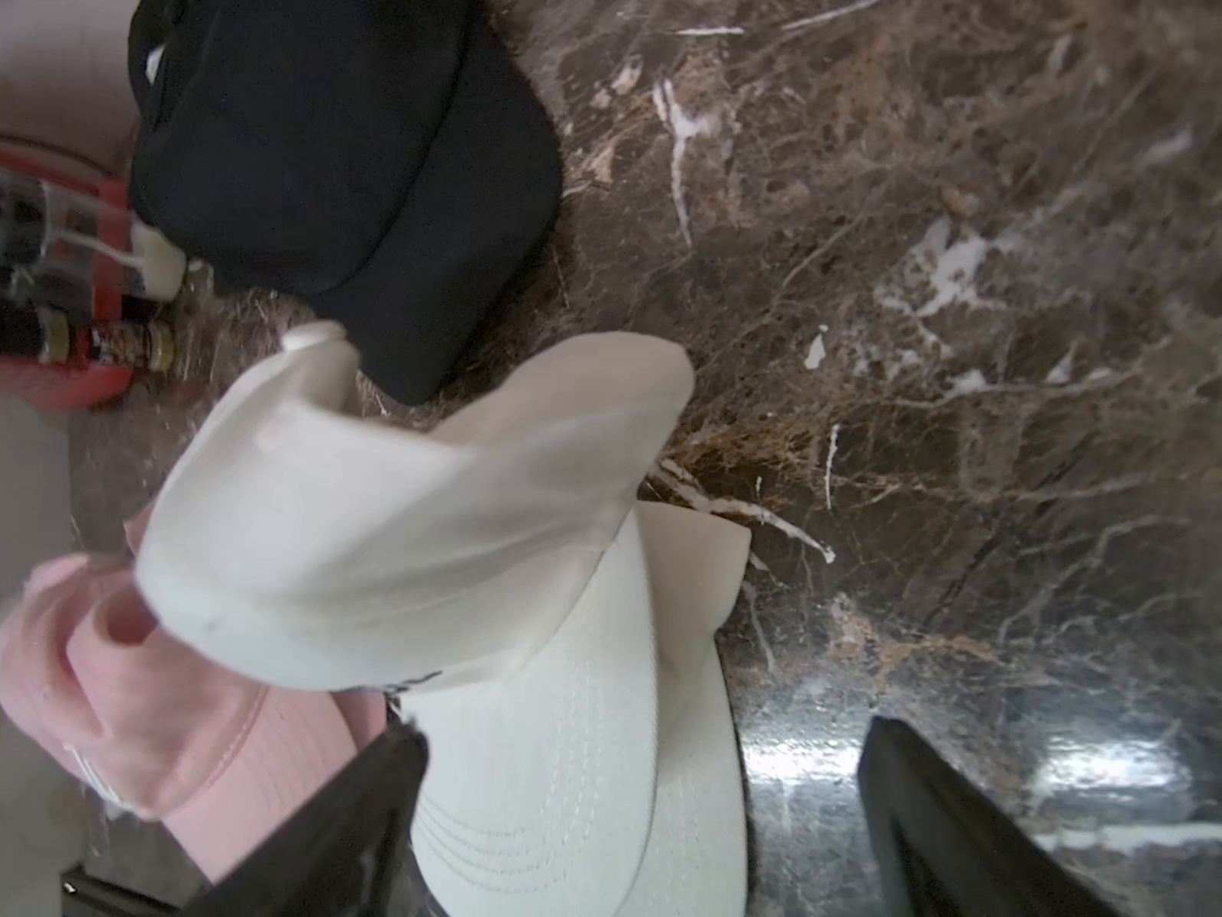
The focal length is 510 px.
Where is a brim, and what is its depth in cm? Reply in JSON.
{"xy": [477, 212], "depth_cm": 24.5}
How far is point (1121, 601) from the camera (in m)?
0.14
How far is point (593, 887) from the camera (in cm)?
14.8
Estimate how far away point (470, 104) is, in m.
0.25
